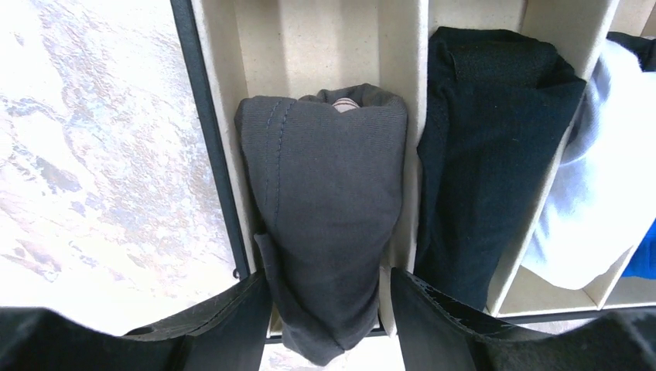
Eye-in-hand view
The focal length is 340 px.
distance from camera to the shallow black-framed box near (x=213, y=139) in cm? Roughly is fine.

Maybe 11 centimeters.

Is it the underwear near (x=329, y=201) or the point at (x=38, y=133) that's closer to the camera?

The underwear near (x=329, y=201) is the nearer one.

How do the black rolled fabric garment near (x=487, y=154) and the point at (x=8, y=210) compare, which is closer to the camera?

That's the black rolled fabric garment near (x=487, y=154).

